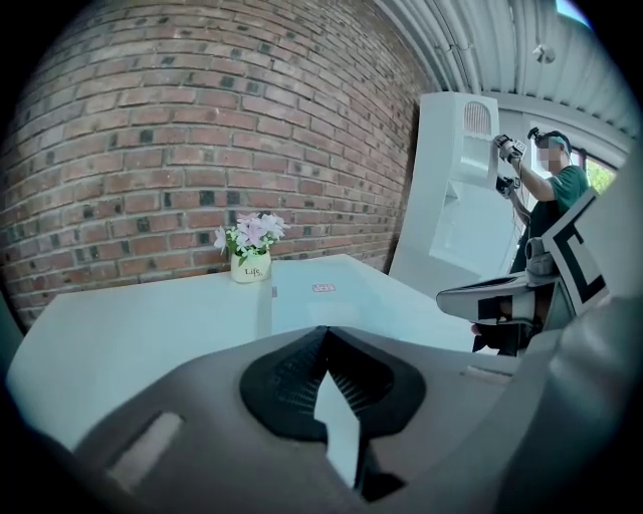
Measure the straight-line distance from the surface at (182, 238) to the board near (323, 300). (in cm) 42.2 centimetres.
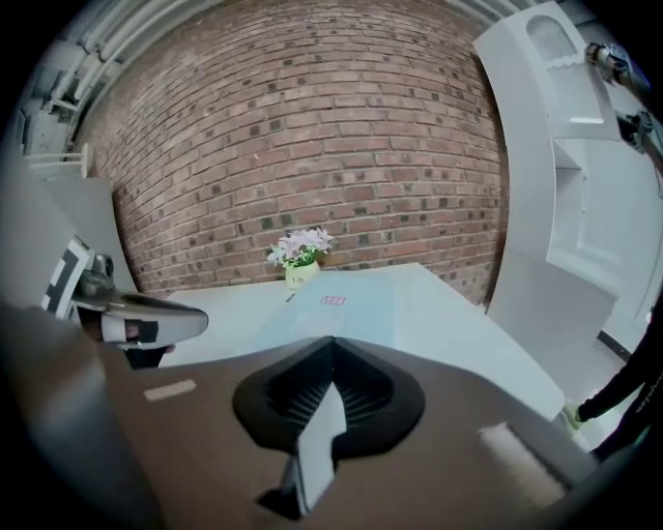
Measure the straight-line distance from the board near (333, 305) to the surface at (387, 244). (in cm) 38.5 centimetres.
